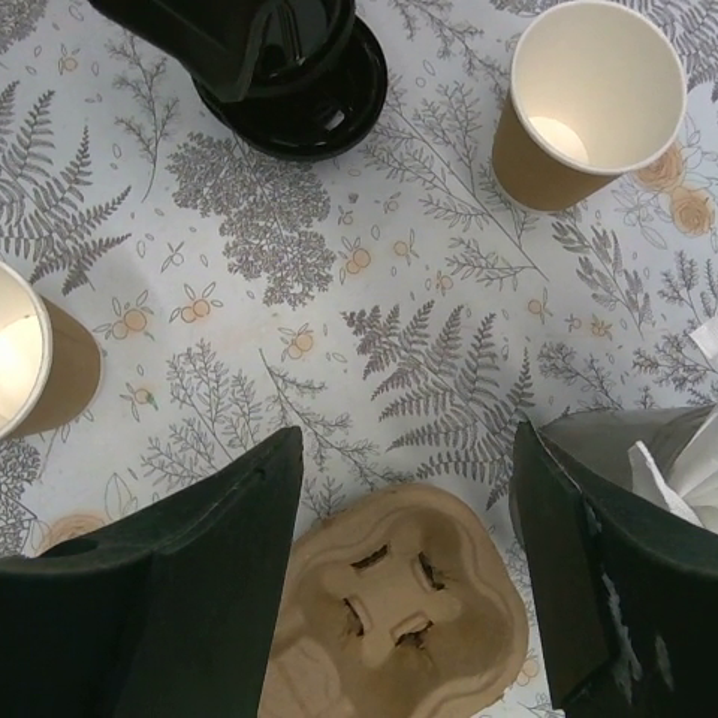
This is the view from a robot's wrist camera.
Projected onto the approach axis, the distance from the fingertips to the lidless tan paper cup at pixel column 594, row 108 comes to 25 cm.
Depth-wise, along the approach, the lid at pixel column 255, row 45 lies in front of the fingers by 15 cm.
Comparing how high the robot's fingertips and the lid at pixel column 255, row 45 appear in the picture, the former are lower.
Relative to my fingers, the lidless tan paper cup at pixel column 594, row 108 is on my right.
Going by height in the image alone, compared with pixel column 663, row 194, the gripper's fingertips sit lower.
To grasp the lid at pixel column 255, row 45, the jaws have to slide left.
